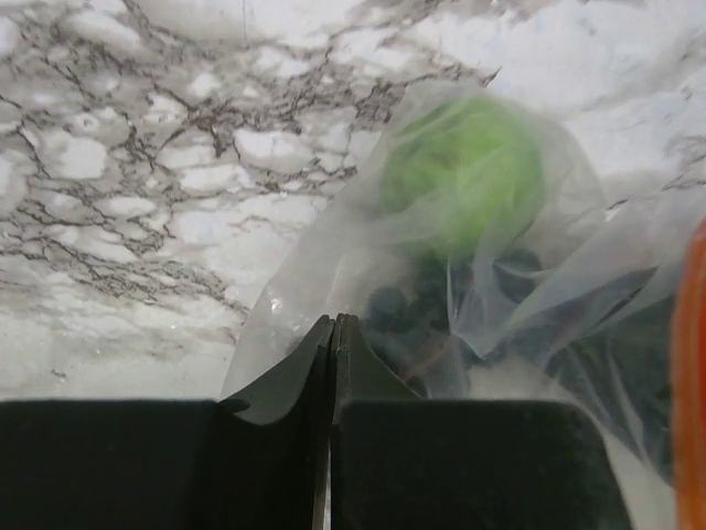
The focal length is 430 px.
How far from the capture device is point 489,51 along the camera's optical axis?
0.252 meters

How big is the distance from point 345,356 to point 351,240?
123 millimetres

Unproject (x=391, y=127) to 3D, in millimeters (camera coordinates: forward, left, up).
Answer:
(234, -18, 78)

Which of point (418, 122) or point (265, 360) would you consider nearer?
point (265, 360)

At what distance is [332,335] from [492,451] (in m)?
0.093

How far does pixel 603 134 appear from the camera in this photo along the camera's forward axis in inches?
10.21

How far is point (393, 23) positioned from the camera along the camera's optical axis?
0.796 feet

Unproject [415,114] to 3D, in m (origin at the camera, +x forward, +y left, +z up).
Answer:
(0.237, -0.032, 0.086)

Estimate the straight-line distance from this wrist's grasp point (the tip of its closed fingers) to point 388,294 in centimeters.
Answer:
6.3

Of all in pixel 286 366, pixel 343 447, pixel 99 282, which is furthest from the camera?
pixel 99 282

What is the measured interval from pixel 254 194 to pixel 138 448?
7.70 inches

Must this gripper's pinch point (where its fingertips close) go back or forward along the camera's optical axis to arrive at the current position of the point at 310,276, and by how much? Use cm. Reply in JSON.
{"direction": "forward", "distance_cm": 6.7}

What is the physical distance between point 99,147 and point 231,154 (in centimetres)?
6.1

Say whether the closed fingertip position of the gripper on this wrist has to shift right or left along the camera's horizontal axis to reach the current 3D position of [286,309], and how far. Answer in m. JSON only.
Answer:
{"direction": "left", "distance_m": 0.028}

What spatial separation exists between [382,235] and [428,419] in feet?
0.628

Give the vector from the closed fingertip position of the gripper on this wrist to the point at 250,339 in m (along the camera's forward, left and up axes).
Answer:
(0.058, 0.044, -0.014)

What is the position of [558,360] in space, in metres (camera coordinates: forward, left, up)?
(0.181, -0.085, -0.038)

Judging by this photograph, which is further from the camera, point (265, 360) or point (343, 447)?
point (265, 360)

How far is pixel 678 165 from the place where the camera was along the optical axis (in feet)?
0.874

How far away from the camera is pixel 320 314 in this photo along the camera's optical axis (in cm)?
21.0

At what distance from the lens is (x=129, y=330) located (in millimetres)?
198

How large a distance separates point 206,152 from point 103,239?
0.064 meters

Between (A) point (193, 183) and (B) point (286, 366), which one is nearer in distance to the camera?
(B) point (286, 366)

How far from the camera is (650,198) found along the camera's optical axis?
25.9cm

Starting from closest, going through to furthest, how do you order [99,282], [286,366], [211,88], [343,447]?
[343,447] → [286,366] → [99,282] → [211,88]

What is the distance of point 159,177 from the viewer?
0.209m

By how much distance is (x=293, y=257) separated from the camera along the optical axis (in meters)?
0.216
